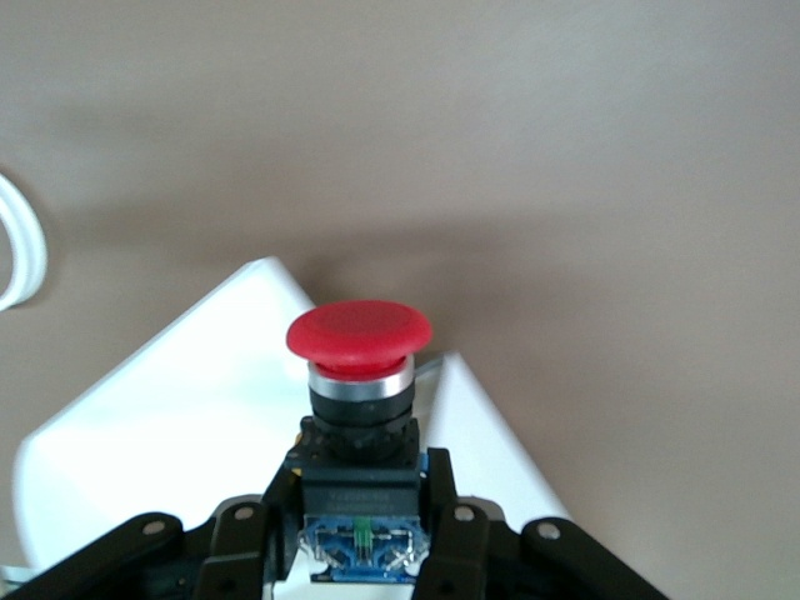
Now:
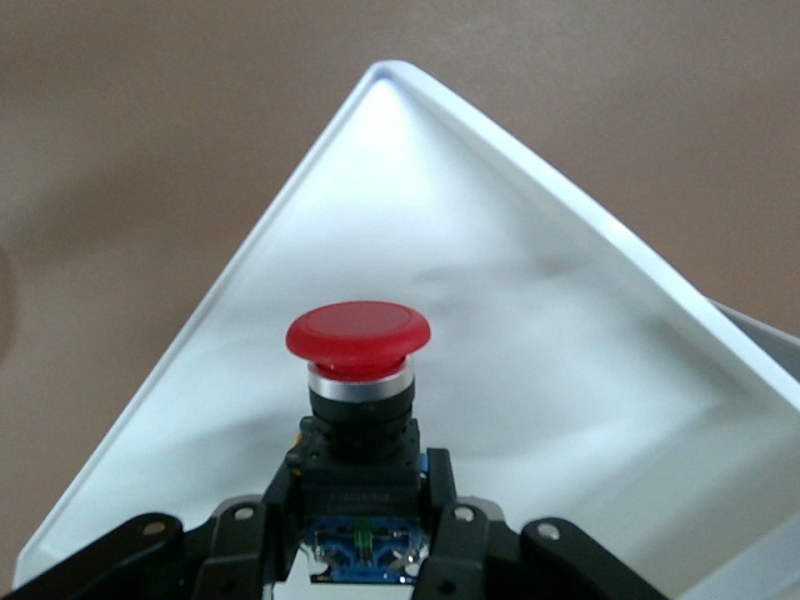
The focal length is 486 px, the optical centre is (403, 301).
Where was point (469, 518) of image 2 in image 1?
on the gripper
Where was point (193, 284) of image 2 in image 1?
[176, 289]
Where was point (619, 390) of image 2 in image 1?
hidden
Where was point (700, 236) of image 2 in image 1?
[520, 358]
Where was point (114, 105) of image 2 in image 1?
[150, 162]
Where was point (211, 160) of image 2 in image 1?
[205, 215]
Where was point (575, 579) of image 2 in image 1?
on the gripper
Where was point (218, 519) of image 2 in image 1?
on the gripper
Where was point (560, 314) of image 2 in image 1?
hidden
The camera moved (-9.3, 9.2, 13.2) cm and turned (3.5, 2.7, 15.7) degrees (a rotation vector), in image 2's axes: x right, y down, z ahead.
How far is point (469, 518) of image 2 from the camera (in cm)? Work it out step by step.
In image 1: it moves with the camera, so can't triangulate
Depth ≈ 11.5 cm
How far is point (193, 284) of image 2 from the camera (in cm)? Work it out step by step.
In image 1: (176, 289)
Lens distortion: small
Corrected for the turn = (176, 289) rotated by (-3.5, -2.7, -15.7) degrees = (156, 385)
Disparity in y = 385 − 284 = 101 px
Pixels from centre = 385 − 301 = 84 px
Depth = (focal length × move down − pixels from centre × move ahead) ÷ disparity = (486 × 9.2 − 84 × 13.2) ÷ 101 = (4471.2 − 1108.8) ÷ 101 = 3362.4 ÷ 101 = 33.3 cm
